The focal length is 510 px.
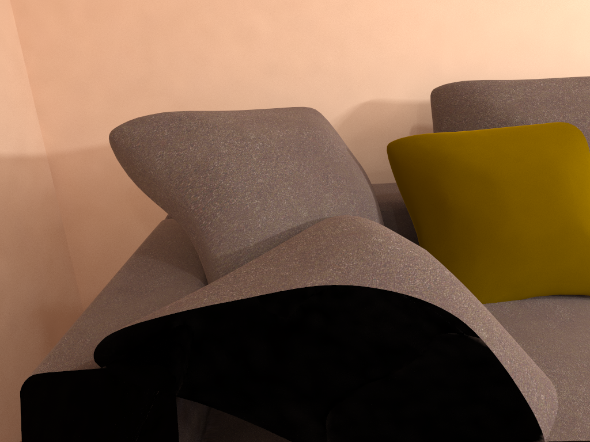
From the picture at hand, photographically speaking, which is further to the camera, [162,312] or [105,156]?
[105,156]

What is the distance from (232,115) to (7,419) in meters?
1.31

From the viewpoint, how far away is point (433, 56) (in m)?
1.87

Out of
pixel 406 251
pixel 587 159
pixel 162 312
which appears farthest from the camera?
pixel 587 159

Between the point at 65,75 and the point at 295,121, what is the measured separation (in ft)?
3.43

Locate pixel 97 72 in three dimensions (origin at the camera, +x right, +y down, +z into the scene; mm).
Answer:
(-752, -566, 1942)

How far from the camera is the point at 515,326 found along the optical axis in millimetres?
1215

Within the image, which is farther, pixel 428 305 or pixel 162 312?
pixel 428 305

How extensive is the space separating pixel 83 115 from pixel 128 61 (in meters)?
0.28

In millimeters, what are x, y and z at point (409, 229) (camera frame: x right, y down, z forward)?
(364, 28, 1616)

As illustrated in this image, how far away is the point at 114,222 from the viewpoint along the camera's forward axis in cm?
215

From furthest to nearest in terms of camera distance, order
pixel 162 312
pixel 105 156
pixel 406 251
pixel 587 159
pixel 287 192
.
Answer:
pixel 105 156 → pixel 587 159 → pixel 287 192 → pixel 406 251 → pixel 162 312

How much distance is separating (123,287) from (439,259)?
81 centimetres

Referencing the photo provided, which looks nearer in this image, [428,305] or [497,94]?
[428,305]

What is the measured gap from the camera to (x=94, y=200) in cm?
212

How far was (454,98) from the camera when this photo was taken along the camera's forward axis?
65.6 inches

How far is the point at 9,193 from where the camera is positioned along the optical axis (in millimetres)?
1807

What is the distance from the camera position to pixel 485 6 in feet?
5.93

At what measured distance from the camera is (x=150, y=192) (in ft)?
3.95

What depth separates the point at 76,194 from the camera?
83.2 inches

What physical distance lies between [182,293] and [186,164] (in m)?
0.29

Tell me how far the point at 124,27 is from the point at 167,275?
114 cm

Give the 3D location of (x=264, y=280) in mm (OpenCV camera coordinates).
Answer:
(-54, 107, 918)
